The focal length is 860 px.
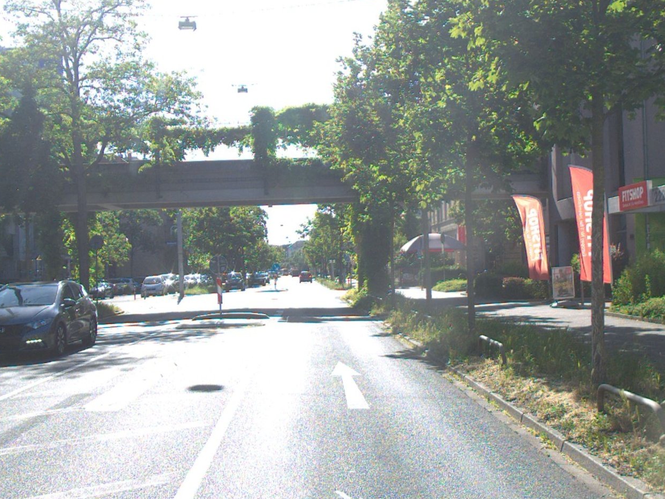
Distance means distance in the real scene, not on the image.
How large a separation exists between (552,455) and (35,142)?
79.6ft

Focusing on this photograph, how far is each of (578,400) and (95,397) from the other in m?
5.76

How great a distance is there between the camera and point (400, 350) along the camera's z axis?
1644 cm

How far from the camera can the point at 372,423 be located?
8702mm

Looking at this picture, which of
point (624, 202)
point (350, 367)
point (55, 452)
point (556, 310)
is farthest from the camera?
point (624, 202)

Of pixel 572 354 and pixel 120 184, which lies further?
pixel 120 184

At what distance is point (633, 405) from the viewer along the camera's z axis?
7.68 metres

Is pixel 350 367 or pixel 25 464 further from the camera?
pixel 350 367

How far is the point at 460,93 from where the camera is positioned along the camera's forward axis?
14171 mm

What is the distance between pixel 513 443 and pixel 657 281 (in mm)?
12487

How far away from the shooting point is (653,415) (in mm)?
6976

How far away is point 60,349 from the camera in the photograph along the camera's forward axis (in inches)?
673

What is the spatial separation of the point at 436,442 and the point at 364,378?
4715mm

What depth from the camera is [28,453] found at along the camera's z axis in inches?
292

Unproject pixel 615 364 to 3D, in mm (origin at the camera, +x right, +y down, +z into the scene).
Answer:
(2989, 1163, 9093)

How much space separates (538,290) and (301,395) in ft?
65.7

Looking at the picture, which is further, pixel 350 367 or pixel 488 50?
pixel 350 367

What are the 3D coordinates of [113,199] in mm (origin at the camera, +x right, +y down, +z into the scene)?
(-9909, -2158, 38888)

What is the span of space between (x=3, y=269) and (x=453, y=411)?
59.8 m

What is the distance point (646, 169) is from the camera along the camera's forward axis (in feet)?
94.4

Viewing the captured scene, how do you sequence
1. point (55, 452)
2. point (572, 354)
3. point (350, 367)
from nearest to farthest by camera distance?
point (55, 452) < point (572, 354) < point (350, 367)

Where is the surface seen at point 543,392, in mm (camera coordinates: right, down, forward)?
(2281, 1470, 9299)

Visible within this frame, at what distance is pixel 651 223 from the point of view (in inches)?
1113
